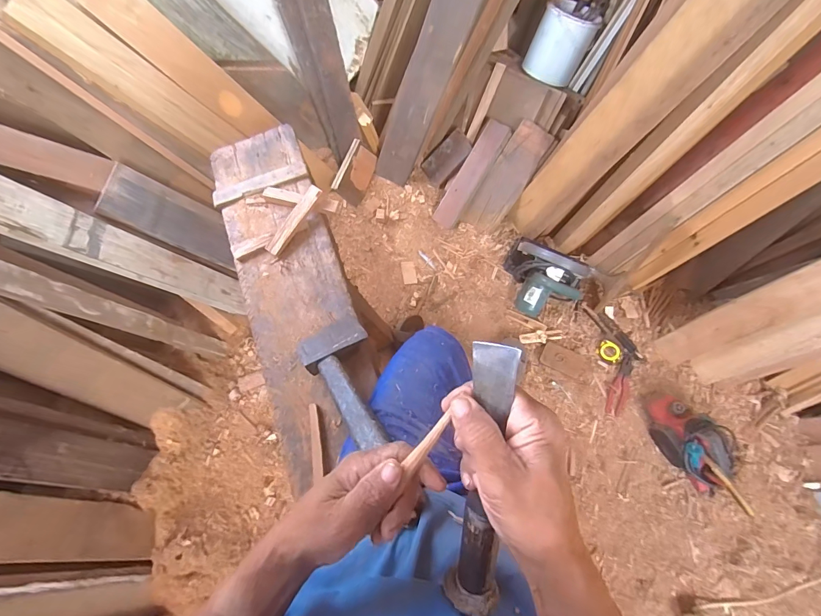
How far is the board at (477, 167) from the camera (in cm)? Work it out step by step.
Edges: (502, 123), (438, 225)
True size ≈ 40.9 cm
Size in pixels = √((502 − 438)² + (225 − 123)²) = 120 px
Focal length ≈ 390 px
Depth = focal length × true size / size in pixels = 390 × 40.9 / 120 = 132.9 cm
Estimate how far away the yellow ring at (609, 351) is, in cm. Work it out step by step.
Edges: (597, 352), (621, 352)
True size ≈ 7.9 cm
Size in pixels = 621 − 597 = 24 px
Depth = focal length × true size / size in pixels = 390 × 7.9 / 24 = 128.4 cm
